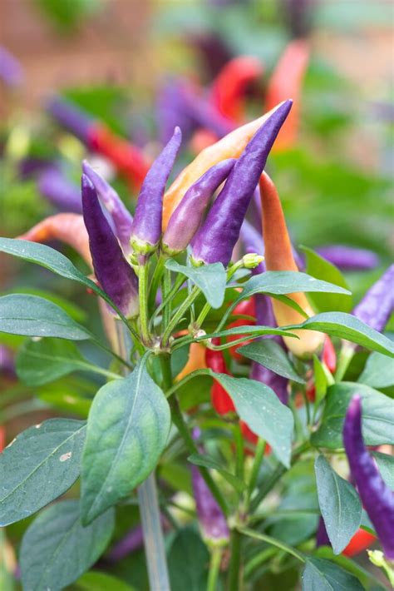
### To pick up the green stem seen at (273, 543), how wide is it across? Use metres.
0.003 m.

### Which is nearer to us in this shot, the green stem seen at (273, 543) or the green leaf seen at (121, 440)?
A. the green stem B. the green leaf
B.

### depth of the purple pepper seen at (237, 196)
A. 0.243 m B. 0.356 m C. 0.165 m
B.

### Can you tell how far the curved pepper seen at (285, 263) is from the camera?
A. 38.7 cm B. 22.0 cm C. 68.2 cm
A.

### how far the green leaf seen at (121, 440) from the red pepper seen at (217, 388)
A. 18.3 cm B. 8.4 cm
B.

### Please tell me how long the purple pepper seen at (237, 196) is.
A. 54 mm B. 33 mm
A.

